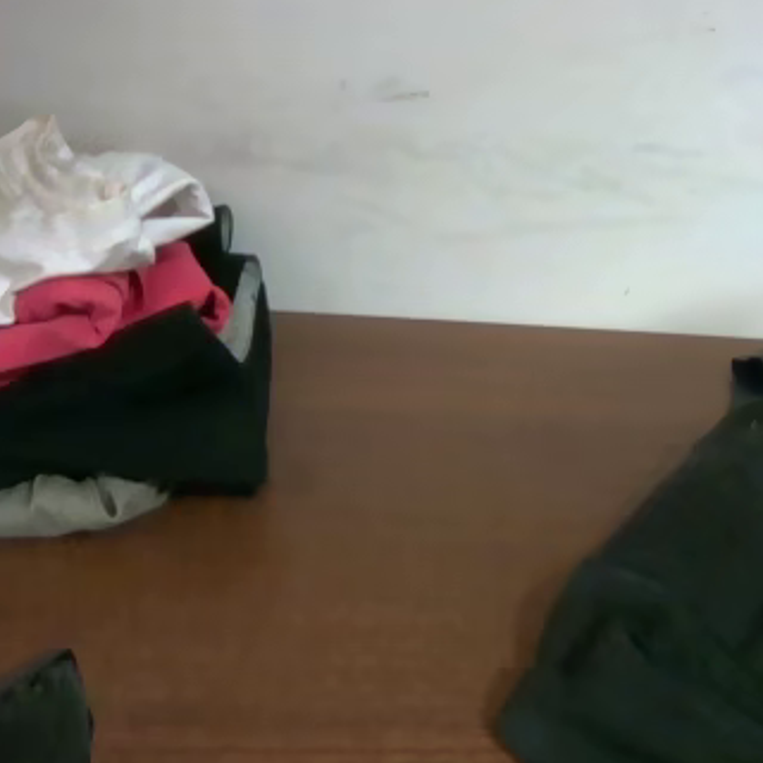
What's the sideways correction so the jaws line up with the white cloth at (41, 211) (meters)?
=> Left: 0.233m.
Straight-line distance, gripper fingertips to the dark cloth at (141, 411) (meters)?
=> Approx. 0.345m.
fingertips to the white cloth at (41, 211), forward component along the tool axis only (meters)?
=> Approx. 0.352m.
